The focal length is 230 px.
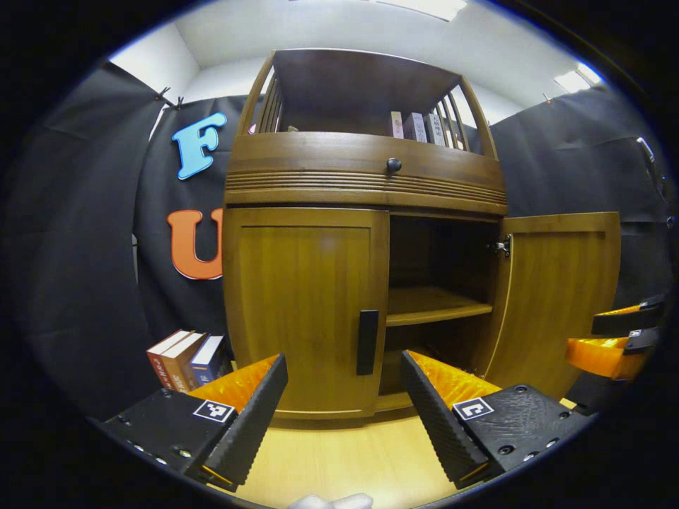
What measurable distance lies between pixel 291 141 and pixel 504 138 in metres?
1.197

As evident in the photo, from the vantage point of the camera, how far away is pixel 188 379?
32.8 cm

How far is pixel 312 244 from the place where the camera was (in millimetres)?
344

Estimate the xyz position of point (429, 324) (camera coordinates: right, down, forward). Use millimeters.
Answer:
(313, 275, 710)

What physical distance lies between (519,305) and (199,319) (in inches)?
38.51

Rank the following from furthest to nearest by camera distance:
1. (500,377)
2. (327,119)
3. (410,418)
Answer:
(327,119)
(410,418)
(500,377)

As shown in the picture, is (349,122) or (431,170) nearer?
(431,170)

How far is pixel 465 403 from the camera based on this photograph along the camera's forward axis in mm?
65

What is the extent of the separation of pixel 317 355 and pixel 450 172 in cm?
45.1

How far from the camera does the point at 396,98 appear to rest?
22.64 inches

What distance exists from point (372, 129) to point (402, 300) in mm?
687

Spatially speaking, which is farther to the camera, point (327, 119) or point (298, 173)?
point (327, 119)

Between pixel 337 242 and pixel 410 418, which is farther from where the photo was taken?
pixel 410 418

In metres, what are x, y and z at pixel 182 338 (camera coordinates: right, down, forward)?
(-0.361, 0.215, 0.394)

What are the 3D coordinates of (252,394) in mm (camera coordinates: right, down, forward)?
(-44, 80, 87)

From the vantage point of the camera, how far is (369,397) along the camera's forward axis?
380 mm

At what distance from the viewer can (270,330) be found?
0.342 m

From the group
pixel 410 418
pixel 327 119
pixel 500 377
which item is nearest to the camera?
pixel 500 377

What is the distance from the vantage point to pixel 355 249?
1.158 feet

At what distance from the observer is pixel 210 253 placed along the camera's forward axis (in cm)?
72.1

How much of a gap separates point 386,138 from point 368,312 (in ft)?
1.131

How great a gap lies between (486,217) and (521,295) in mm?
191

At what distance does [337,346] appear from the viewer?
35.9 centimetres
